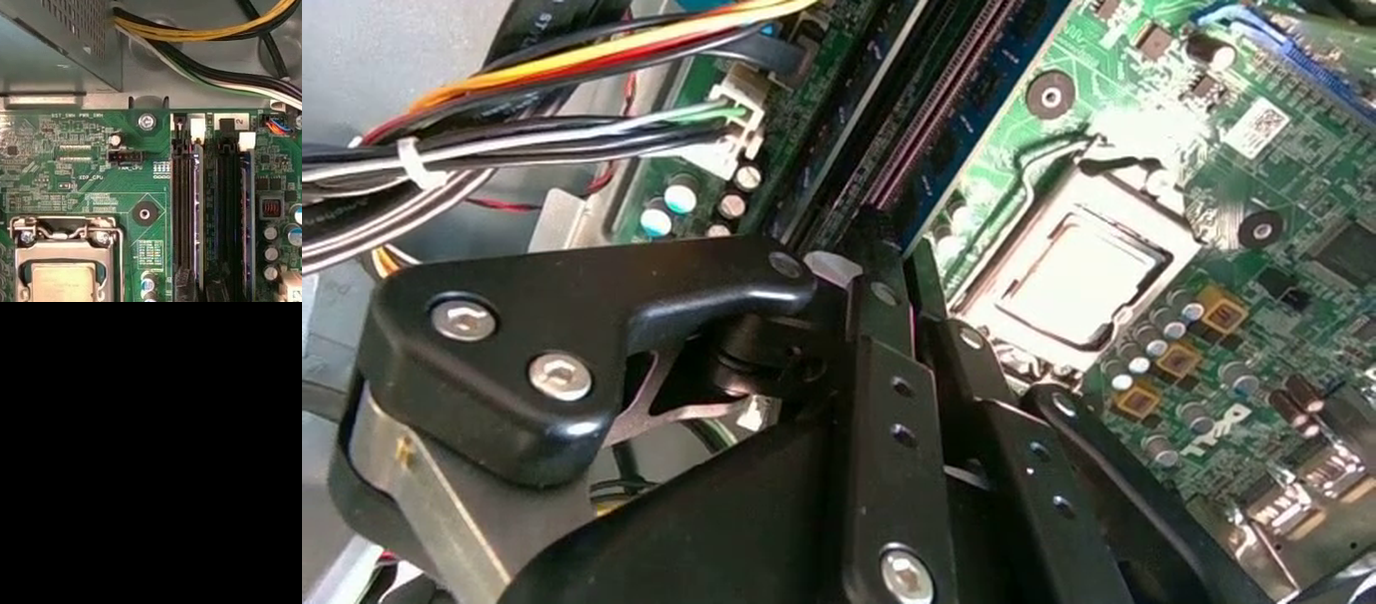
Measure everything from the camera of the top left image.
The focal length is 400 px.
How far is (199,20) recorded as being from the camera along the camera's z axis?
19.2 cm

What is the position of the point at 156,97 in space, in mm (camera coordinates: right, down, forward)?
(3, -27, 194)

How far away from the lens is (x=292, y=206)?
17.9cm

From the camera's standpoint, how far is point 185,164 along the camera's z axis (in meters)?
0.173

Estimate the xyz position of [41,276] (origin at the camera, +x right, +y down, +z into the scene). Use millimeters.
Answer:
(-50, 58, 187)

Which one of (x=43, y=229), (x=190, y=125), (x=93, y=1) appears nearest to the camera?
(x=93, y=1)

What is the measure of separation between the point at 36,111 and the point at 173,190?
7.6 cm

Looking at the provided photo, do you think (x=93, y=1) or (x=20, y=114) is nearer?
(x=93, y=1)

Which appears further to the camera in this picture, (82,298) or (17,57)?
(82,298)

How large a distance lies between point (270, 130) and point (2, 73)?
116 mm

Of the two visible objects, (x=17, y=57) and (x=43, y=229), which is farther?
(x=43, y=229)

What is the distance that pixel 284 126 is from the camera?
7.06 inches

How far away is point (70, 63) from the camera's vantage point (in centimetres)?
11.6

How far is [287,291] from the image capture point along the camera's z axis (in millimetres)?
163

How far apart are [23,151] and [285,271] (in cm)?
13.3

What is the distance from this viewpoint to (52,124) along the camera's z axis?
0.191 meters

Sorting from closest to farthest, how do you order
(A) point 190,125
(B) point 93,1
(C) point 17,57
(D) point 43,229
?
(C) point 17,57 < (B) point 93,1 < (A) point 190,125 < (D) point 43,229

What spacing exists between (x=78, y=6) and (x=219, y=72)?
82mm

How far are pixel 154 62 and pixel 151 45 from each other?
0.018 metres

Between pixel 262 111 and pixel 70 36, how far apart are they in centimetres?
10.3

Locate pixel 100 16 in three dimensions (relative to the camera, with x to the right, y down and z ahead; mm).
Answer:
(-19, -51, 148)

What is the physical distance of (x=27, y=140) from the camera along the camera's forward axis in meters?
0.192

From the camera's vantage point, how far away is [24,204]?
193 millimetres
